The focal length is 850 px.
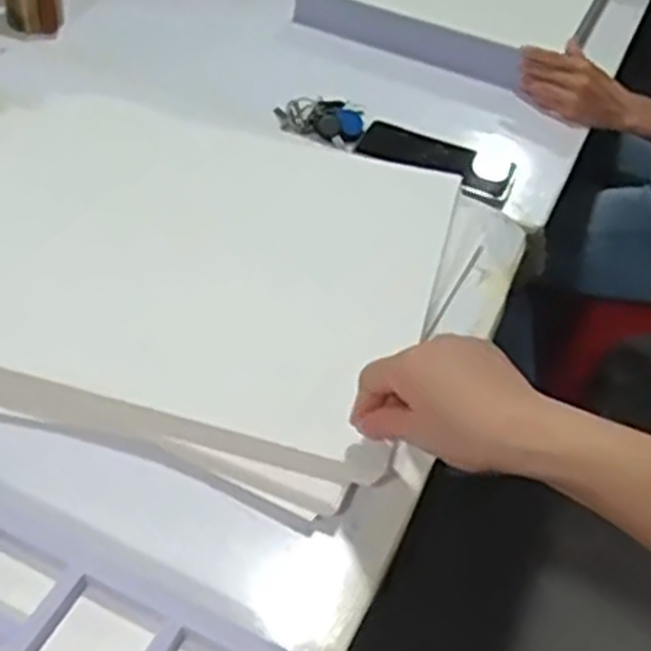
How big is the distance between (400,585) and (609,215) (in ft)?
1.970

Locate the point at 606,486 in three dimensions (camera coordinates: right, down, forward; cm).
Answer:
(14.4, 8.2, 44.7)

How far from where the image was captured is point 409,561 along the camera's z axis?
4.183 ft

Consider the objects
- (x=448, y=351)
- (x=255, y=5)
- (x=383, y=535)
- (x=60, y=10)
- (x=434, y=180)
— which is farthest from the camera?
(x=255, y=5)

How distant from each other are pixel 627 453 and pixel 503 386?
0.075 metres

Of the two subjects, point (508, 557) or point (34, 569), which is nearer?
point (34, 569)

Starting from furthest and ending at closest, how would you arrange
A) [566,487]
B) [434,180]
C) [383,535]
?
[434,180] > [383,535] > [566,487]

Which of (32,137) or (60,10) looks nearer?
(32,137)

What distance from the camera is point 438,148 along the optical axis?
36.17 inches

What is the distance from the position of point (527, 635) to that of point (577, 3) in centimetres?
106.9

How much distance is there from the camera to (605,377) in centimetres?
175.3

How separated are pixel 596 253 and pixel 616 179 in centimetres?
19.8

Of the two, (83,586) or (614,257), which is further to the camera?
(614,257)

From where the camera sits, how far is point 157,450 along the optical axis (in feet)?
1.928

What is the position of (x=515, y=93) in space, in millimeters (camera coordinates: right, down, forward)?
(232, -284, 1029)

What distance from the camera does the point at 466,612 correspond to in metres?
1.265

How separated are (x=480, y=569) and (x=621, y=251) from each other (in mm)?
506

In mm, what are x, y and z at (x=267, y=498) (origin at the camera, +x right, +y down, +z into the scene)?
(-39, 114, 569)

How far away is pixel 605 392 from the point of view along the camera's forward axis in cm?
175.1

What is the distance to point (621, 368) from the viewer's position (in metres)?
1.761

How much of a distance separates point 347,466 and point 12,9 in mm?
776

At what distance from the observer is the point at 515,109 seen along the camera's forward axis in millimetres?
1025

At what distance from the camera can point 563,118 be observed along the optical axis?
1.026m
